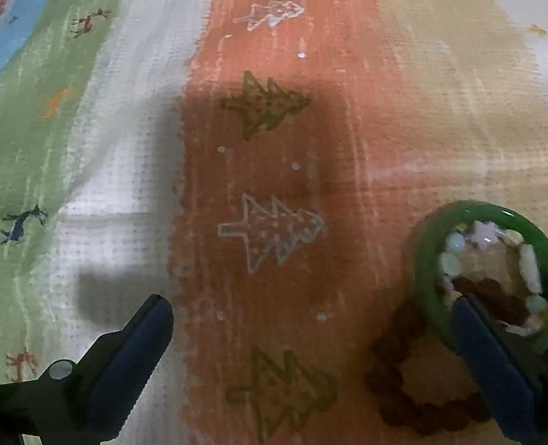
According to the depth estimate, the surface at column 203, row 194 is 15.1 centimetres from the camera.
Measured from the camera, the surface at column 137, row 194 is 15.3 centimetres away.
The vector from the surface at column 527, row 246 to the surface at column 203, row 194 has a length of 14.7 centimetres.
